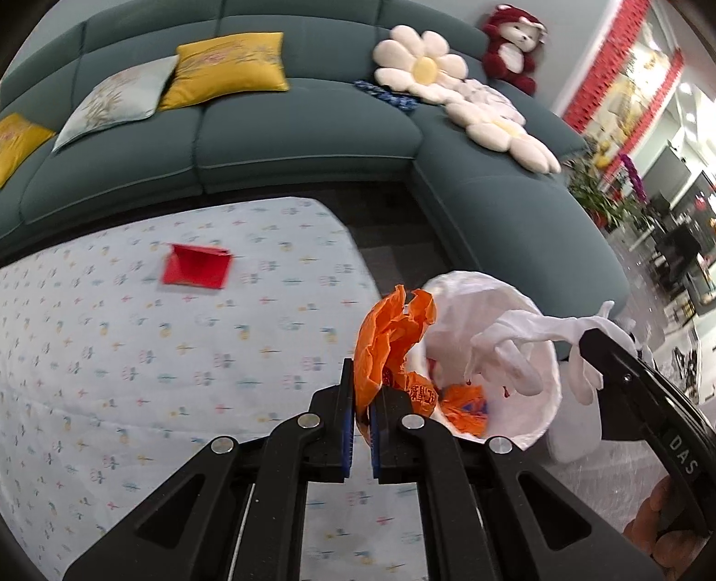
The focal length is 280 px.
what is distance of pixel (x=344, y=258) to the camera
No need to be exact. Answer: 0.38 meters.
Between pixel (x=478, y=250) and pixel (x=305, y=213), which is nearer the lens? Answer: Pixel (x=305, y=213).
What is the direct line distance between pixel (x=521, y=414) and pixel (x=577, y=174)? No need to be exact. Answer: 1.75 meters.
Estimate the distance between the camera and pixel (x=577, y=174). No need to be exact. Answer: 1.27 meters.
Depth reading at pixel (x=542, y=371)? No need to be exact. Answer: 0.35 meters.
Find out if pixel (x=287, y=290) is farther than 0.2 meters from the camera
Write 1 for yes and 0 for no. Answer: 1
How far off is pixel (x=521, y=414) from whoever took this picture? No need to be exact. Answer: 0.34 meters.
